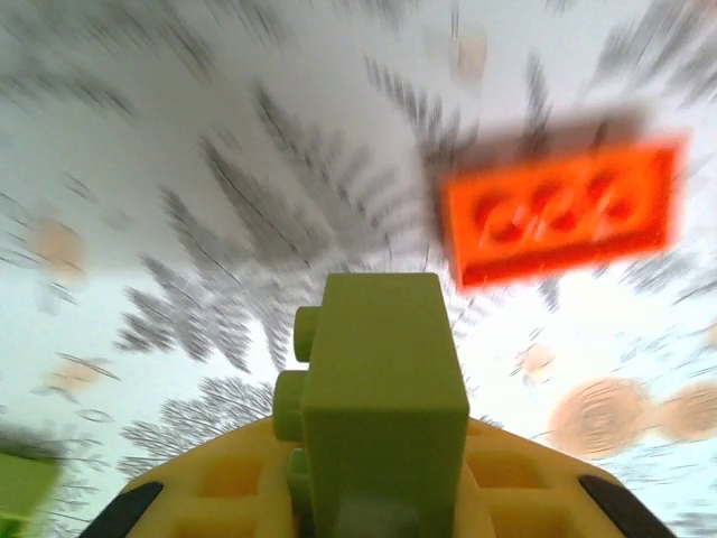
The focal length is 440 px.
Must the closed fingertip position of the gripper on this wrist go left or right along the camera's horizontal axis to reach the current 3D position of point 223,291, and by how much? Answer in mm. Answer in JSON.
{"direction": "left", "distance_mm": 44}

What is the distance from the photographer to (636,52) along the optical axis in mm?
117

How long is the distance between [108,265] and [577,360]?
15.6cm

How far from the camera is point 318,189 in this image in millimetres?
123

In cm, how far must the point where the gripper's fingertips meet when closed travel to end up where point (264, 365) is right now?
6.0

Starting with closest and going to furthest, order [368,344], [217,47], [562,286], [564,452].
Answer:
[368,344] → [217,47] → [562,286] → [564,452]

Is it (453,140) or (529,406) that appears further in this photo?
(529,406)

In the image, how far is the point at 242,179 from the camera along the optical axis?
0.395 ft

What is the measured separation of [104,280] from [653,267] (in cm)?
17.3

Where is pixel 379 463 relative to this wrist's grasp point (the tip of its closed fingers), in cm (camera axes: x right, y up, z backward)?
(0.0, 0.9, 3.7)

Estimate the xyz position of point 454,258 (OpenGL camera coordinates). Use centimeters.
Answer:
(2.6, 0.3, -12.1)

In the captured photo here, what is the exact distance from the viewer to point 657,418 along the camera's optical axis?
16.8 centimetres

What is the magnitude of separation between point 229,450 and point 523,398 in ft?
0.389

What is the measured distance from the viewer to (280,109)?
0.114 meters

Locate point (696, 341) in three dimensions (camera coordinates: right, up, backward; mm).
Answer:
(120, -26, -155)

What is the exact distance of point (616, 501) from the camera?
0.057 m

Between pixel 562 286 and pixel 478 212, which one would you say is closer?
pixel 478 212

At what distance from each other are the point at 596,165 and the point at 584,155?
0.012 metres

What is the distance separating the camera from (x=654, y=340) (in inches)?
6.05

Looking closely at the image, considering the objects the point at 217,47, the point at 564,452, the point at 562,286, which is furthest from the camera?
the point at 564,452

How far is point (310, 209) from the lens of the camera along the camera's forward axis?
0.125 metres

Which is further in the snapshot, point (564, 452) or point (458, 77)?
point (564, 452)

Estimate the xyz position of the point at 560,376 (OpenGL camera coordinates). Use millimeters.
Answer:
(71, -38, -156)

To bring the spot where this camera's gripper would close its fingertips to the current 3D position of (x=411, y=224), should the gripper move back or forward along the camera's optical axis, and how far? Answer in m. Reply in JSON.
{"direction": "forward", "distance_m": 0.036}

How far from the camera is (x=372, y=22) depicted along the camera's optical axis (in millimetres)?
109

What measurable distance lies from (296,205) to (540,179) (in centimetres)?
6.7

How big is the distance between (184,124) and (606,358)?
0.513ft
